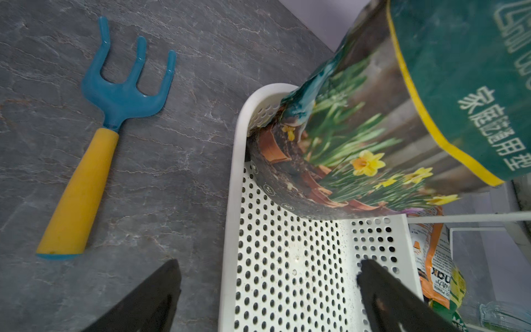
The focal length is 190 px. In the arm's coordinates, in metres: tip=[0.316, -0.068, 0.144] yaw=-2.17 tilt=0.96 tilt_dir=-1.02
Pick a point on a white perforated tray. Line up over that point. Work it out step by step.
White perforated tray: pixel (233, 172)
Where the gripper would land: (235, 262)
Gap right in the picture ≈ -0.007 m
Gap up in the picture ≈ 0.060 m
Picture right, in the arm's axes = (cos(yaw), sin(yaw)) = (cos(-2.17), sin(-2.17)) = (-0.564, -0.826)
Picture up, in the arm's axes = (-sin(yaw), cos(yaw)) = (0.826, -0.564)
Move = gap right × picture right + gap up × picture up = -0.007 × (-0.564, -0.826) + 0.060 × (0.826, -0.564) = (0.054, -0.028) m
New position = tip + move = (0.316, -0.068) + (0.054, -0.028) = (0.370, -0.096) m
Distance to move = √(0.054² + (-0.028)²) = 0.061 m
Lined up before the move (within 0.02 m)? 0.061 ≥ 0.02, so no
